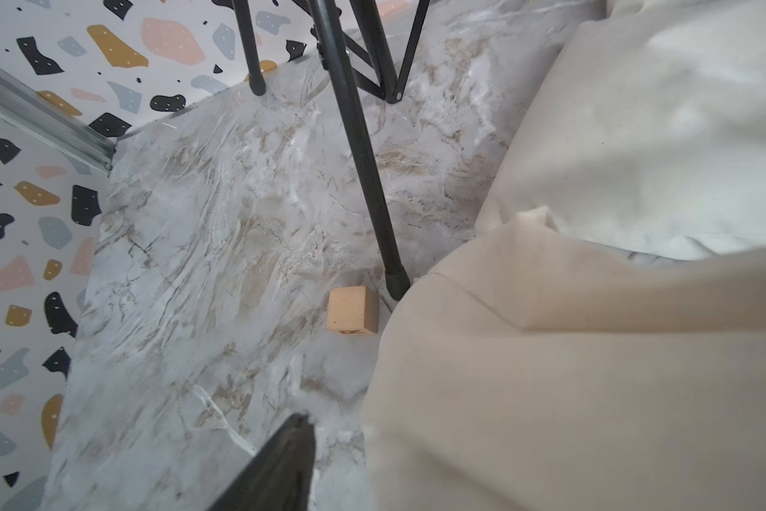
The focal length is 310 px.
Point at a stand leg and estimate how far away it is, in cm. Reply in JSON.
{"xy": [357, 128], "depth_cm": 17.2}
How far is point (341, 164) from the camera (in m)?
0.32
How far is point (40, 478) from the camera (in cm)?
32.0
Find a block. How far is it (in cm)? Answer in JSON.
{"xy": [351, 309], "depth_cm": 22.8}
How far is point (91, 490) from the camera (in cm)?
26.3
